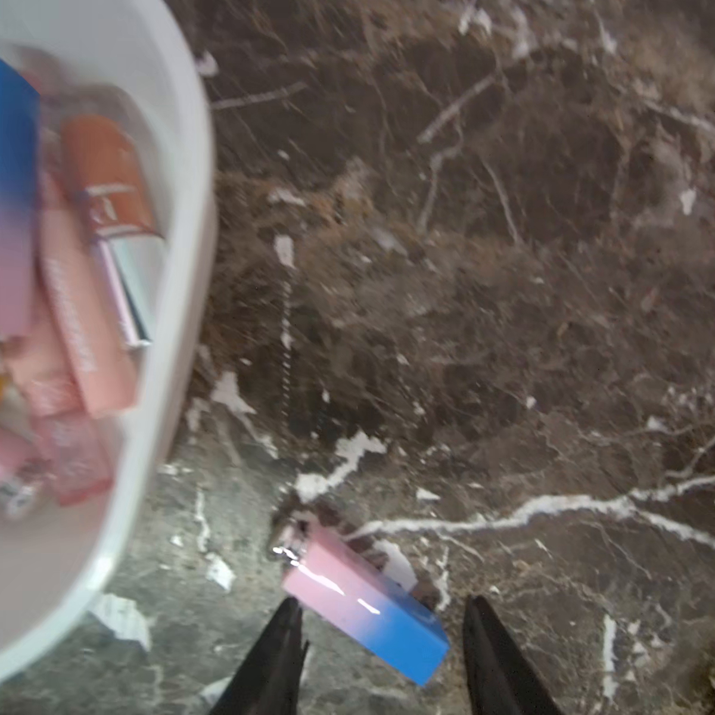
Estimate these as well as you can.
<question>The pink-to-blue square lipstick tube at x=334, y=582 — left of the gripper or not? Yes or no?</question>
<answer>yes</answer>
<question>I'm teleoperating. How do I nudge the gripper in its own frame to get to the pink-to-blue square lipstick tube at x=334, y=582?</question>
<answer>left by 1.8 cm, then down by 4.8 cm, then forward by 3.6 cm</answer>
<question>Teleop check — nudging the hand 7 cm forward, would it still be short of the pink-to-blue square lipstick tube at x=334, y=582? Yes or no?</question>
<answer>no</answer>
